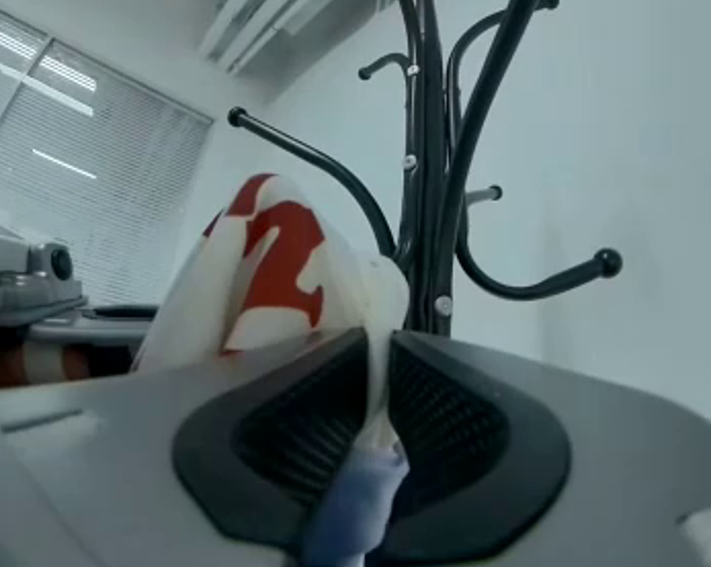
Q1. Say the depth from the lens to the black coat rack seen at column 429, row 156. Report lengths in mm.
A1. around 206 mm

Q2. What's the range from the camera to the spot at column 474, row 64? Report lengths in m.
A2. around 0.648 m

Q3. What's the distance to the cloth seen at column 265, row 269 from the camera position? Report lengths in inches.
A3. around 4.4 in

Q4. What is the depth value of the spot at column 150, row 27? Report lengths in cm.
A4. around 123.8 cm

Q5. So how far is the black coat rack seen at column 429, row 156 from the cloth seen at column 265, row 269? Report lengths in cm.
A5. around 15.3 cm

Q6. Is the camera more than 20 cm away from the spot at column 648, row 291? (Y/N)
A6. Y

